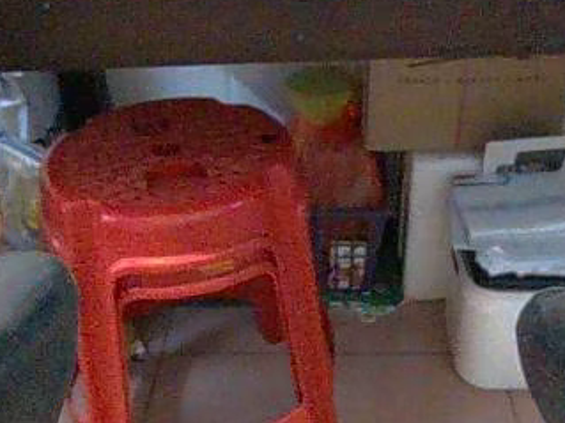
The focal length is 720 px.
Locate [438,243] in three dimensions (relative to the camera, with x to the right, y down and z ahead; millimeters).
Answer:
(262, 55, 1215)

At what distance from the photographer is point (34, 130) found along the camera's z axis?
1.212 meters

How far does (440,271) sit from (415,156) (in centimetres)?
23.3

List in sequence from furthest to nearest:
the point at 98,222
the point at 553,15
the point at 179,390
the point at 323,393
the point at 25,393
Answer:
the point at 179,390 > the point at 323,393 > the point at 98,222 > the point at 553,15 > the point at 25,393

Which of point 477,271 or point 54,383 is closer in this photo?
point 54,383

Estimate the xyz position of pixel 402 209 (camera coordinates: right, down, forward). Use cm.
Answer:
(20.3, -0.2, 121.9)

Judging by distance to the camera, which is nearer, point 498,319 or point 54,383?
point 54,383

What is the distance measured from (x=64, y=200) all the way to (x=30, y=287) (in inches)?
27.83

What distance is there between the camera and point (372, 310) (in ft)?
4.201

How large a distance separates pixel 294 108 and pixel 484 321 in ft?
1.501

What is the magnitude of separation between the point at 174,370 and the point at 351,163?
1.488 feet

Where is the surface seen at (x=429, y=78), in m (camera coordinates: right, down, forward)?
(0.220, -0.197, 1.093)

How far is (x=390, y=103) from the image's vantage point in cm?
111.7

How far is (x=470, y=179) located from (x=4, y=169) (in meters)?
0.747

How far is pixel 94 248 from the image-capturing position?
75.6 cm

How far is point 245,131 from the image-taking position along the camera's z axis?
0.861 m

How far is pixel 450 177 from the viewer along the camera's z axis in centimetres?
113.1

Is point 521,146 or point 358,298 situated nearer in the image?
point 521,146

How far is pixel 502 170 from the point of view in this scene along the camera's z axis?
1.083 m

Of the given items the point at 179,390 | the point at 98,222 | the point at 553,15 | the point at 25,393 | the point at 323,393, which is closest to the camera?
the point at 25,393

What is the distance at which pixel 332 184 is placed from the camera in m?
1.219

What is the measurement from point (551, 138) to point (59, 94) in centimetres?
81.8

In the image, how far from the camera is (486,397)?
1.101 metres
